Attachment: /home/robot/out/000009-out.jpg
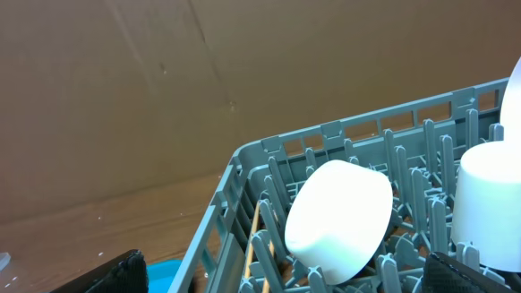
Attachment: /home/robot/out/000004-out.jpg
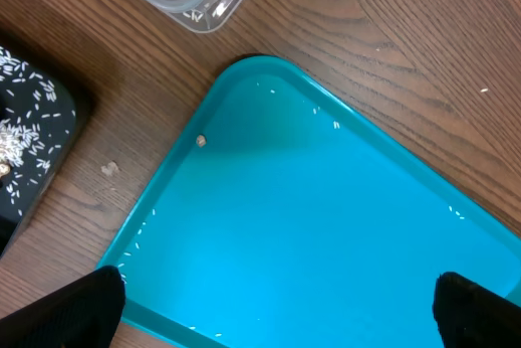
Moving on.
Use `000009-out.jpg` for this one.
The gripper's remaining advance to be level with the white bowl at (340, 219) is 11.6 centimeters.
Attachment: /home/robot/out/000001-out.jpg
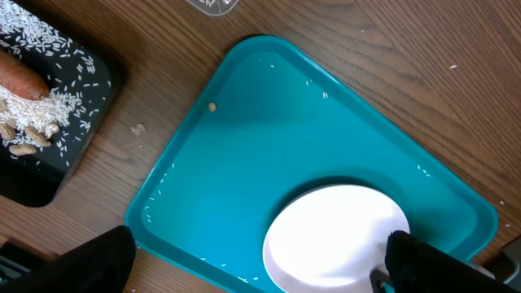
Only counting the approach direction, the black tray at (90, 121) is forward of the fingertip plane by 19.5 centimeters.
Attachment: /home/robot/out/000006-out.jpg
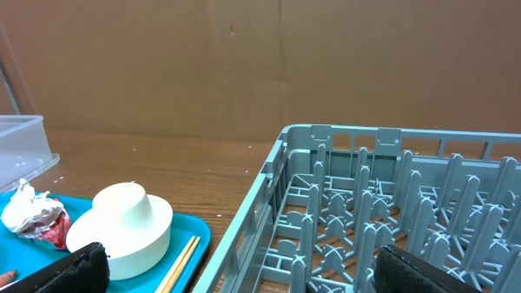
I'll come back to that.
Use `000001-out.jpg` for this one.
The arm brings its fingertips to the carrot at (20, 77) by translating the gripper 22.8 centimeters left, 2.2 centimeters up and 18.1 centimeters forward.
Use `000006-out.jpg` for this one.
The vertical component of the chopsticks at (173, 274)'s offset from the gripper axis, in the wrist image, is 17.9 centimeters down.
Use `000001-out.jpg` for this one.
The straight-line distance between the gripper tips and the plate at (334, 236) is 28.8 centimeters.
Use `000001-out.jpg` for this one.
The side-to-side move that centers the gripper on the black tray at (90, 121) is 18.4 centimeters left.
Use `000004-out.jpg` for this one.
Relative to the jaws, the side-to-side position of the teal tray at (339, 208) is 5.9 centimeters right.
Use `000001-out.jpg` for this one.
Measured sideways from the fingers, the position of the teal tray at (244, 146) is 1.9 centimeters left.
